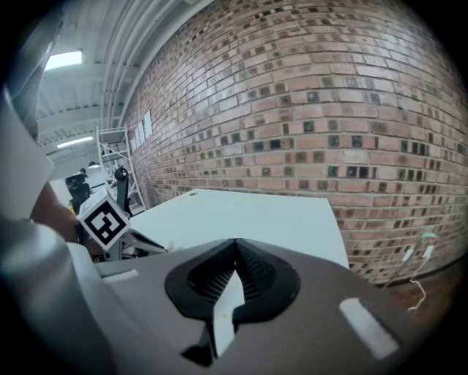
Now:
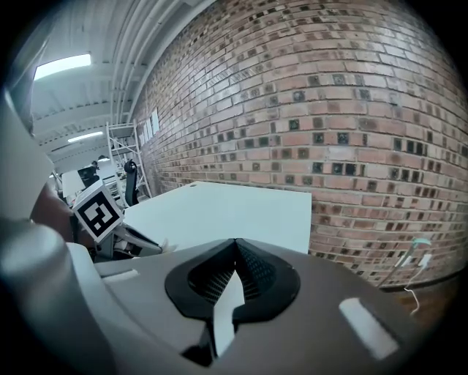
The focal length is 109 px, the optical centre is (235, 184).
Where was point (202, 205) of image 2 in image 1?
[210, 219]
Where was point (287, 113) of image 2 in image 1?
[300, 114]
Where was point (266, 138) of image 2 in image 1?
[278, 140]
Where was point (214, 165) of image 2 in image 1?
[216, 170]
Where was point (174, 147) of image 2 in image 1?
[169, 152]
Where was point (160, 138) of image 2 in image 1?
[153, 143]
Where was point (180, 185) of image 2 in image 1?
[176, 193]
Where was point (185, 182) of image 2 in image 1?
[182, 189]
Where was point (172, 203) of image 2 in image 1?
[172, 217]
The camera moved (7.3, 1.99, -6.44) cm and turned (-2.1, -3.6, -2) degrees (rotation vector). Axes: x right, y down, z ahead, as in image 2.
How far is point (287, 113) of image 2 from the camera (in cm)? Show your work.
Same point in image 1: (300, 114)
Lens distortion: too large to triangulate
Depth by eye ≈ 39.5 cm
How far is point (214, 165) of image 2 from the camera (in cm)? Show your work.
Same point in image 1: (216, 170)
Lens distortion: small
With the camera's turn undone = (216, 170) rotated by (2.1, 3.6, 2) degrees = (223, 166)
Shift in x = 223 − 214 = 9 px, too small to triangulate
Depth by eye ≈ 72.6 cm
